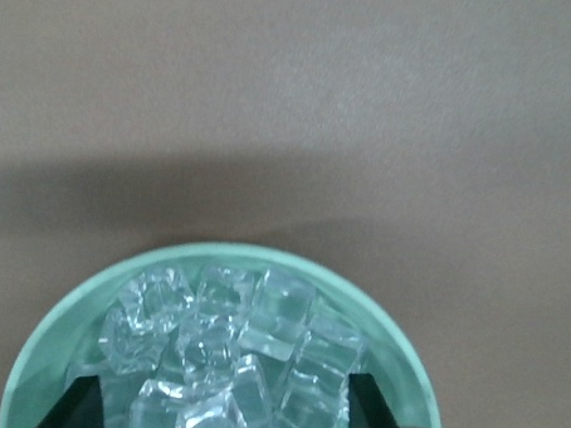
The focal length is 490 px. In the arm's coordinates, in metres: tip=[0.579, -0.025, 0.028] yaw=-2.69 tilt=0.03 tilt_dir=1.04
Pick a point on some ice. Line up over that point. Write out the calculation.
Ice: pixel (230, 388)
Spot straight below the gripper: (227, 376)
Gap right in the image ≈ 0.001 m
Gap up in the image ≈ -0.004 m
Image right, in the arm's axes = (cos(yaw), sin(yaw)) = (cos(-2.69), sin(-2.69)) = (-0.900, -0.436)
Image up, in the arm's axes = (-sin(yaw), cos(yaw)) = (0.436, -0.900)
Move = gap right × image right + gap up × image up = 0.001 × (-0.900, -0.436) + (-0.004) × (0.436, -0.900) = (-0.003, 0.003) m
Target = tip + move = (0.579, -0.025) + (-0.003, 0.003) = (0.576, -0.022) m
Distance to move = √((-0.003)² + 0.003²) = 0.004 m
Lined up to begin with (within 0.02 m)? 0.004 < 0.02, so yes
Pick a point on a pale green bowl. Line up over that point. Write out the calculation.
Pale green bowl: pixel (230, 256)
Spot straight below the gripper: (227, 376)
Gap right in the image ≈ 0.003 m
Gap up in the image ≈ 0.048 m
Image right, in the arm's axes = (cos(yaw), sin(yaw)) = (cos(-2.69), sin(-2.69)) = (-0.900, -0.436)
Image up, in the arm's axes = (-sin(yaw), cos(yaw)) = (0.436, -0.900)
Move = gap right × image right + gap up × image up = 0.003 × (-0.900, -0.436) + 0.048 × (0.436, -0.900) = (0.018, -0.045) m
Target = tip + move = (0.579, -0.025) + (0.018, -0.045) = (0.597, -0.070) m
Distance to move = √(0.018² + (-0.045)²) = 0.048 m
Lined up to begin with (within 0.02 m)? 0.048 ≥ 0.02, so no
